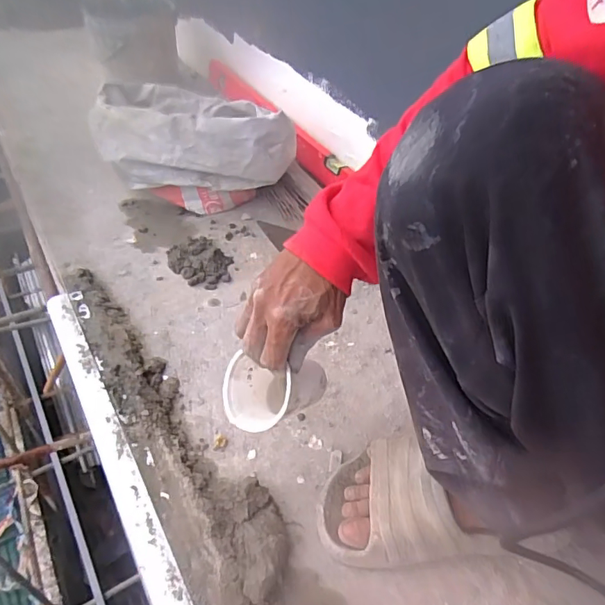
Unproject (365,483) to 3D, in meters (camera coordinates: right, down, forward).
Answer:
(0.064, 0.182, 0.489)

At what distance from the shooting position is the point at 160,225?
813 millimetres

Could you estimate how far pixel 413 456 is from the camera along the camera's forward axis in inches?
18.63

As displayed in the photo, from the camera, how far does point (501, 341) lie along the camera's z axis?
9.82 inches

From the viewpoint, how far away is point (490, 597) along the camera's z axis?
44.5cm

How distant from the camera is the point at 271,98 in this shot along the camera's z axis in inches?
39.50

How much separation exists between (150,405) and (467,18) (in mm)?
559

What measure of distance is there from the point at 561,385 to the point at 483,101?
0.474ft

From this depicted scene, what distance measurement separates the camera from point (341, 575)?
0.455 metres

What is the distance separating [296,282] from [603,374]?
225mm

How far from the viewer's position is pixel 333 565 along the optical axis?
460mm

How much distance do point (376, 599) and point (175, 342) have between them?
38.1cm

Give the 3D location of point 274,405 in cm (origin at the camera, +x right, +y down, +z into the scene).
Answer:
(-2.7, 10.1, 47.3)

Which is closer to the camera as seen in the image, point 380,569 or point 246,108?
point 380,569

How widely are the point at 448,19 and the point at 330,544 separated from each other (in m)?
0.551

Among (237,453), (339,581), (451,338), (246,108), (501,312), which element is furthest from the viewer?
(246,108)

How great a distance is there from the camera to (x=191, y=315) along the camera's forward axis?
2.224ft

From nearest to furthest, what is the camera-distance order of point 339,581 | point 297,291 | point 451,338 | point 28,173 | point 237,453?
point 451,338 < point 297,291 < point 339,581 < point 237,453 < point 28,173

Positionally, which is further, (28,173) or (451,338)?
(28,173)

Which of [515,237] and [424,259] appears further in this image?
[424,259]

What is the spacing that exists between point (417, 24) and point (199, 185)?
0.410m

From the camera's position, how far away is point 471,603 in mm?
441

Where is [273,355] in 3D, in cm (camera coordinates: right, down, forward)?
(-2.4, 4.4, 40.1)
